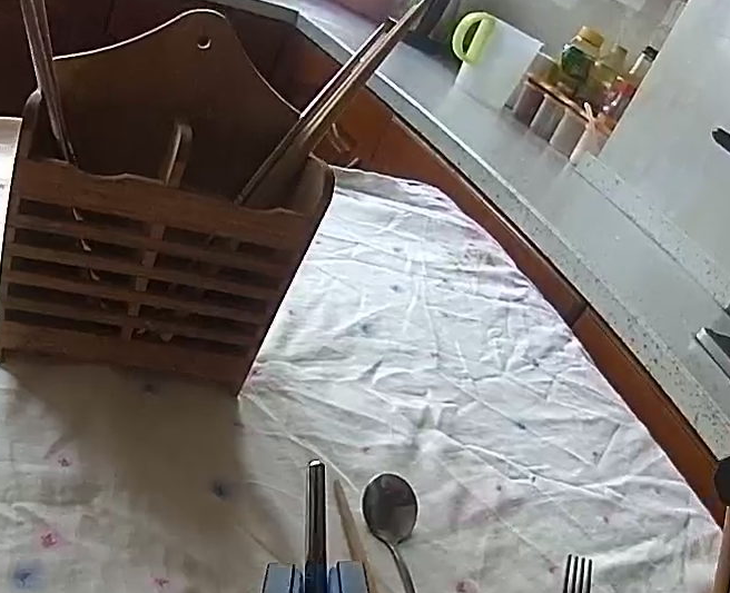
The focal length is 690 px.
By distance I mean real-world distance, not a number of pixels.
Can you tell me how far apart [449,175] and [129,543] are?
0.72 metres

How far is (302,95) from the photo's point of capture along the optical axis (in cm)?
125.8

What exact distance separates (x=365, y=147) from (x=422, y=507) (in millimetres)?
786

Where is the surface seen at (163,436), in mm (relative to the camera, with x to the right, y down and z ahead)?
(-101, 69, 329)

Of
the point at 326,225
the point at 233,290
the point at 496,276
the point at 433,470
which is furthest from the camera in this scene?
the point at 496,276

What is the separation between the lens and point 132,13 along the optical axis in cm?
118.2

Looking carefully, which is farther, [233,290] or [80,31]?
[80,31]

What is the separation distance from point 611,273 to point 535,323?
0.485ft

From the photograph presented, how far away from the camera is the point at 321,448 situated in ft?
1.22

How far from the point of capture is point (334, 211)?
0.65 m

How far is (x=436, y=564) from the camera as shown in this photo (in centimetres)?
33.9

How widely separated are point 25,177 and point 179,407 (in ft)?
0.48

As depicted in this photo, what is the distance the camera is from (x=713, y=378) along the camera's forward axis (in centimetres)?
61.4

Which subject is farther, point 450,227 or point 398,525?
point 450,227

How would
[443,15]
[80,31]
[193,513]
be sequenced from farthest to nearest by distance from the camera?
[443,15] → [80,31] → [193,513]

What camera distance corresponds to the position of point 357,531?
330mm

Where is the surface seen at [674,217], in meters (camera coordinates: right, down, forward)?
(0.466, -0.132, 0.962)

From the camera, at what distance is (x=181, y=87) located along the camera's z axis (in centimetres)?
33.0

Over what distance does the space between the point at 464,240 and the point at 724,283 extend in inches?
17.02

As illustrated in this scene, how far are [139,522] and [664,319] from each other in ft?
1.92

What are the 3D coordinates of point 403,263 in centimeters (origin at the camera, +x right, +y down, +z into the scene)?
(3.5, -3.1, 62.2)

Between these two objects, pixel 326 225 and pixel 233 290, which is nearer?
pixel 233 290

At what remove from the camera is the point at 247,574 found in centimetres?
28.3
